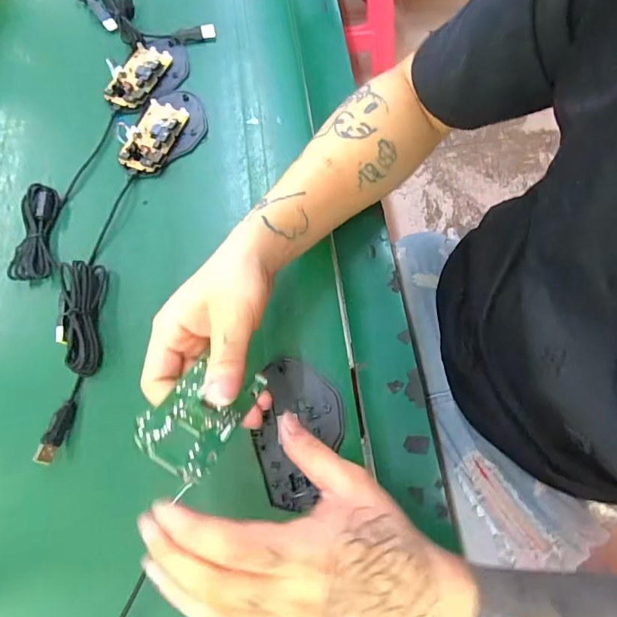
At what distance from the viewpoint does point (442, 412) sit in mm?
514

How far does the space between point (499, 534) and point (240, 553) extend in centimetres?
36.0

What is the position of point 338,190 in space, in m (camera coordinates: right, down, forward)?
(0.026, -0.096, 0.342)

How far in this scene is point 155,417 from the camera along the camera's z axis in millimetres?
250

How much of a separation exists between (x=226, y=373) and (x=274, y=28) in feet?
1.449

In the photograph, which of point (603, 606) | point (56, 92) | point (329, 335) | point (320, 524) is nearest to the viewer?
point (320, 524)

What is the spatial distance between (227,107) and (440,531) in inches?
17.50

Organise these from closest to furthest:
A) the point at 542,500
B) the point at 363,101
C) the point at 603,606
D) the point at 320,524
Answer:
the point at 320,524 → the point at 603,606 → the point at 363,101 → the point at 542,500

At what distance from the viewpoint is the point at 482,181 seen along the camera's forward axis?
1236mm

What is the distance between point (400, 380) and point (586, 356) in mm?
137

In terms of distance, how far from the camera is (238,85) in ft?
1.547

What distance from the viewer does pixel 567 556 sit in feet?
1.526

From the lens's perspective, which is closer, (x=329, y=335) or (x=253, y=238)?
(x=253, y=238)

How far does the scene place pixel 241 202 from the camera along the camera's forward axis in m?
0.429

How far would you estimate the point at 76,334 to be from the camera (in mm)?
384

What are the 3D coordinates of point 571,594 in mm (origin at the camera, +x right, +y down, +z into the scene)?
(164, 174, 279)

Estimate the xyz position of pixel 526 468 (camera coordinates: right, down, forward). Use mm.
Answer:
(223, 159, 448)

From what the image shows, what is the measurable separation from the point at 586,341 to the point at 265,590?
255 millimetres

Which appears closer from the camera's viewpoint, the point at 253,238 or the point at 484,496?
the point at 253,238

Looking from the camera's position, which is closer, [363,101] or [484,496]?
[363,101]

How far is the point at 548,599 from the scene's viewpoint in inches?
10.62

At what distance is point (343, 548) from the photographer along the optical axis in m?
0.240

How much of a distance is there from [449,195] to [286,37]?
878mm
